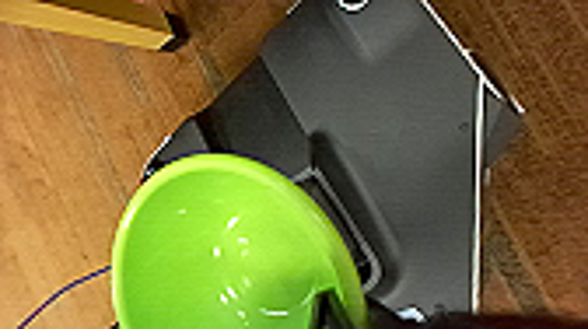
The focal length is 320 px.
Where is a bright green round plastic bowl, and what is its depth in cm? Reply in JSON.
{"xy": [229, 253], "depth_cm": 16.6}
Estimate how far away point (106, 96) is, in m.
1.12
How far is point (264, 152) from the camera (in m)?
0.56
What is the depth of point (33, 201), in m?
1.52
